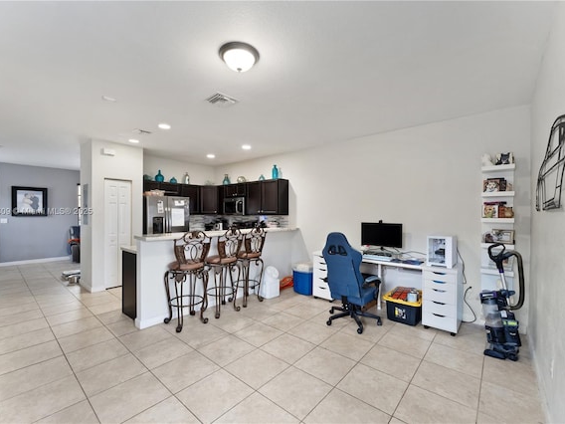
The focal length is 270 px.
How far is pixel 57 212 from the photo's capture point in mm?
7675

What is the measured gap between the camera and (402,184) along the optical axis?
4.05 meters

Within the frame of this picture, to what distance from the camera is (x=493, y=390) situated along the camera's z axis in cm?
215

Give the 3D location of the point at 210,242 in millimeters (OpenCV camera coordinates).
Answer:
(-992, 417, 3756)

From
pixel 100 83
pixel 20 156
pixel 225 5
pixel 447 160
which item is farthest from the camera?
pixel 20 156

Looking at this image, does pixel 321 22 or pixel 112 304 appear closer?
pixel 321 22

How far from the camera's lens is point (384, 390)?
2161 mm

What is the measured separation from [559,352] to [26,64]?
434 centimetres

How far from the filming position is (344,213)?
4710 mm

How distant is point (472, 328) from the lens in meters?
3.31

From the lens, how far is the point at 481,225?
3361 mm

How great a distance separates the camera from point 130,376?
7.65 feet

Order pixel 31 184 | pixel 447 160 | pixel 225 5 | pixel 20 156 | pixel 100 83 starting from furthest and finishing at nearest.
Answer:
pixel 31 184, pixel 20 156, pixel 447 160, pixel 100 83, pixel 225 5

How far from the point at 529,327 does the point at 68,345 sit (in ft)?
16.0

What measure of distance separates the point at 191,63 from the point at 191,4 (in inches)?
26.1

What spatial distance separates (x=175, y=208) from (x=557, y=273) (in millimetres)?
4593

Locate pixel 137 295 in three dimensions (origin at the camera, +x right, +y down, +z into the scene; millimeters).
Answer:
(-1774, 1018, 3348)

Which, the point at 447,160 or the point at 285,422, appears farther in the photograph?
the point at 447,160

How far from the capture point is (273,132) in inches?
168

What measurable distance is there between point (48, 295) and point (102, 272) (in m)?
0.87

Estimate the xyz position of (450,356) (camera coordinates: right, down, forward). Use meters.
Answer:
(1.64, 1.42, 2.66)

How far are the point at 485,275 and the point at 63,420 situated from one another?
4258 mm

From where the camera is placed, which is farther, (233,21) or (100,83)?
(100,83)
